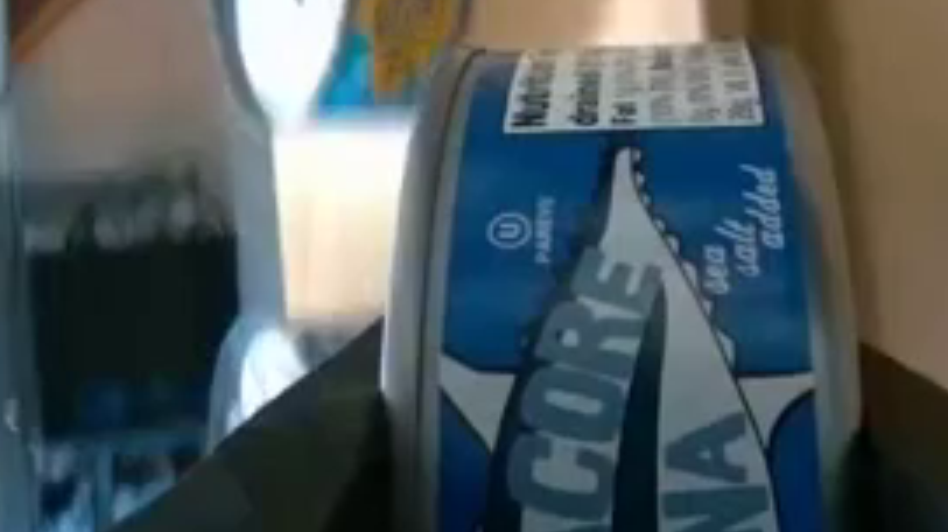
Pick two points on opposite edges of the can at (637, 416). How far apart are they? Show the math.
Real span ≈ 3.2 cm
Edges: (393, 416), (858, 416)
Span in pixels = 858 − 393 = 465 px
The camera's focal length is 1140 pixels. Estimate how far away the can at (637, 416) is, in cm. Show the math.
Distance = focal length × real span / span in pixels = 1140 × 3.2 / 465 = 7.8 cm
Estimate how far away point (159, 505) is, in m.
0.068
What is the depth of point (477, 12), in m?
0.269
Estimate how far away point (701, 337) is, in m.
0.078
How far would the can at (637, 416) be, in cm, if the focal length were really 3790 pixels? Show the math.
Distance = focal length × real span / span in pixels = 3790 × 3.2 / 465 = 26.1 cm
